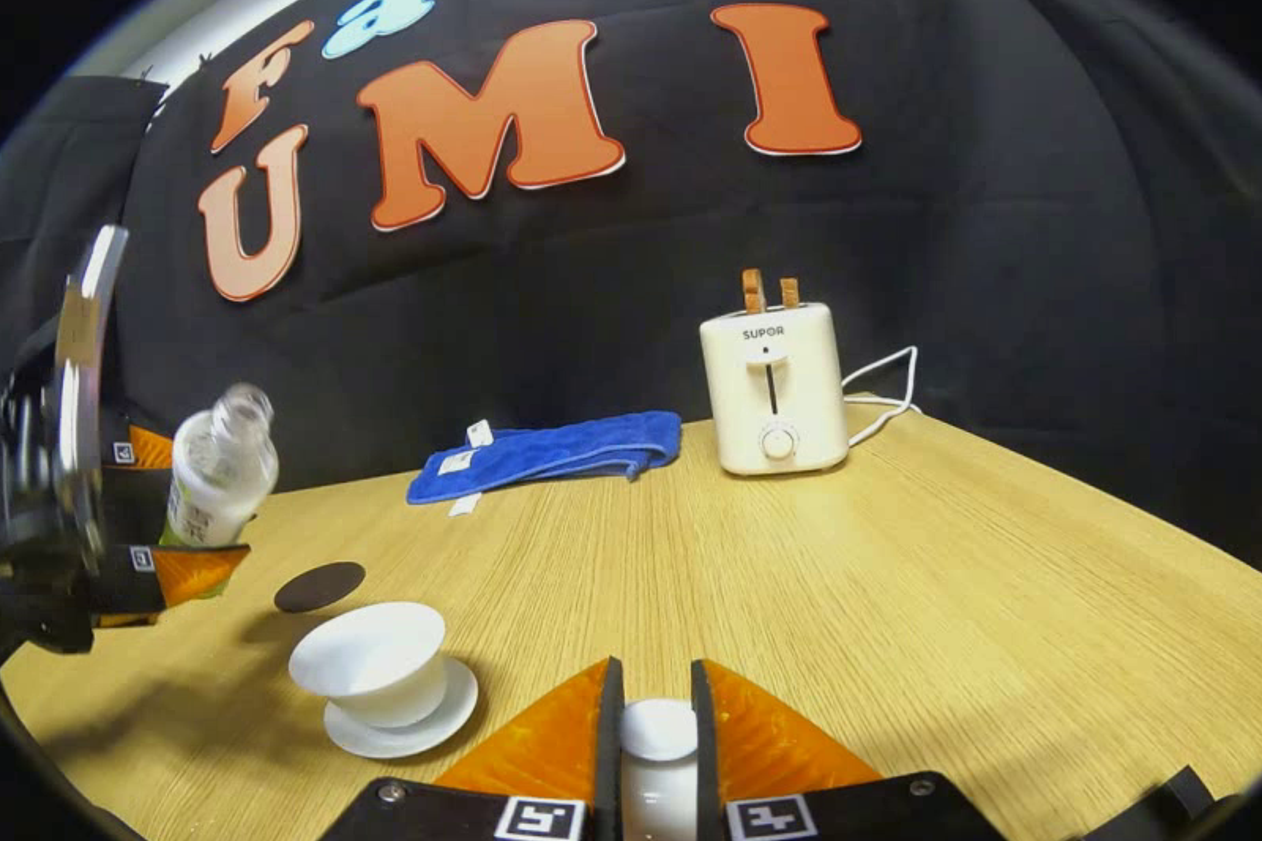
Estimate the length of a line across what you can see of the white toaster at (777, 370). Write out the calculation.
Physical span ≈ 12.1 cm
Edges: (707, 381), (836, 361)
Apparent span = √((836 - 707)² + (381 - 361)²) = 131 px
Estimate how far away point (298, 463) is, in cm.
79.2
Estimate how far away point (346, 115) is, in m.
0.549
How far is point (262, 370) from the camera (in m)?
0.726
